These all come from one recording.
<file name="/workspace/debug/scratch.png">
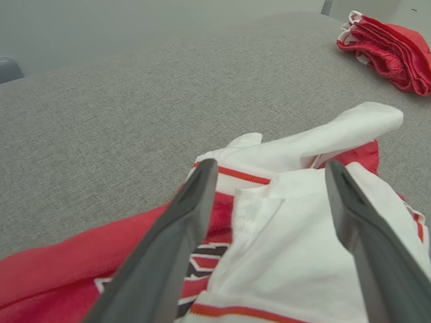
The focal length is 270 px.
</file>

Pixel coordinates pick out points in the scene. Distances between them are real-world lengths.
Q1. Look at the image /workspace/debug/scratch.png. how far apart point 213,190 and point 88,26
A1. In the real scene, point 213,190 and point 88,26 are separated by 54.9 cm, point to point.

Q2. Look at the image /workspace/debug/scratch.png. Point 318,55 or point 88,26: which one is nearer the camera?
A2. Of point 318,55 and point 88,26, nearest the camera position is point 318,55.

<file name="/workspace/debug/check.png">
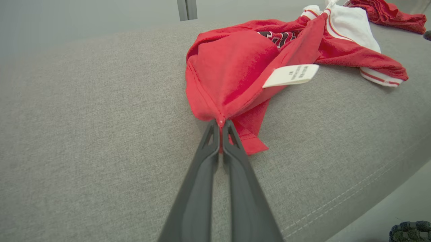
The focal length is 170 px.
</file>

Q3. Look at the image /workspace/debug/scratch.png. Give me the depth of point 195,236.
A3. Point 195,236 has a depth from the camera of 8.5 cm.

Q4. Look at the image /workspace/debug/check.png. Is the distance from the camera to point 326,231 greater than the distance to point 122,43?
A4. No.

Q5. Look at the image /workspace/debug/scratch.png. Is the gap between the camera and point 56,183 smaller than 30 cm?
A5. Yes.

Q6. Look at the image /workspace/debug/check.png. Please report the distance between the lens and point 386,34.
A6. The photo places point 386,34 at a depth of 35.8 cm.

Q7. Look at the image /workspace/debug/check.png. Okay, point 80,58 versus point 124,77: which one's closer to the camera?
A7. Point 80,58 and point 124,77 differ in depth, and the closer of them is point 124,77.

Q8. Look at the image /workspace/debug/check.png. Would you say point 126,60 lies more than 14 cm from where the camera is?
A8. Yes.

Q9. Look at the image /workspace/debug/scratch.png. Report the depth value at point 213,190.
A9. Point 213,190 appears at a camera distance of 9.8 cm.

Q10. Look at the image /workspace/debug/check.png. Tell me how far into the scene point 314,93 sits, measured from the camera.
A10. Seen from the camera, point 314,93 lies at a depth of 22.0 cm.

